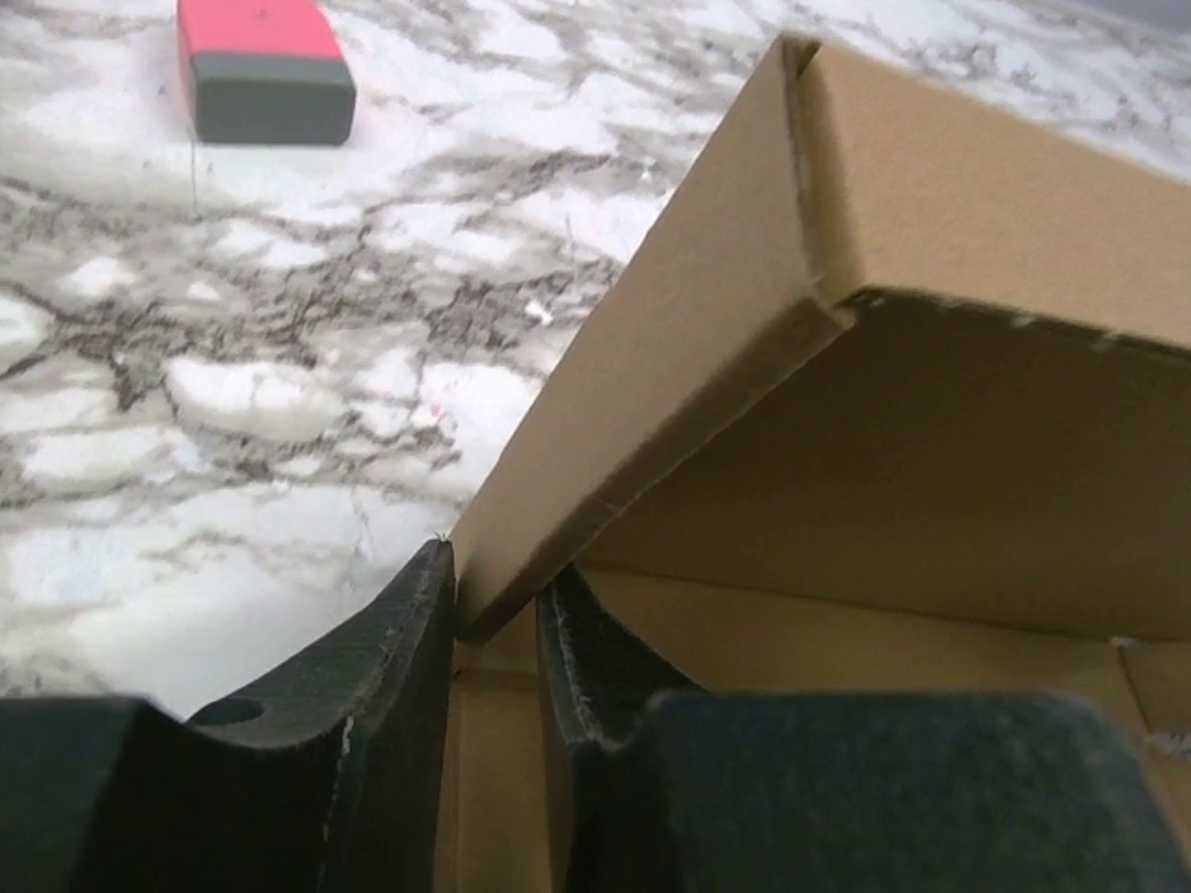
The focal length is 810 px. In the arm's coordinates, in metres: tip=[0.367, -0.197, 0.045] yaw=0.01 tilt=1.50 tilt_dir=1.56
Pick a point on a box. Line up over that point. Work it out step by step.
Box: pixel (907, 456)
Where the gripper would land: (494, 557)
Error right in the picture ≈ 0.043 m
Error up in the picture ≈ -0.007 m (as if seen from straight overhead; perspective puts the point's pixel above the landing spot)
Picture right, in the arm's axes = (cos(yaw), sin(yaw)) = (cos(0.01), sin(0.01)) = (1.000, 0.010)
Picture up, in the arm's axes = (-sin(yaw), cos(yaw)) = (-0.010, 1.000)
Move = error right * picture right + error up * picture up = 0.043 * (1.000, 0.010) + (-0.007) * (-0.010, 1.000) = (0.043, -0.007) m
Goal = tip + move = (0.367, -0.197) + (0.043, -0.007) = (0.410, -0.204) m
Length of the move = sqrt(0.043^2 + (-0.007)^2) = 0.044 m
Already lined up (within 0.02 m)? 0.044 >= 0.02, so no
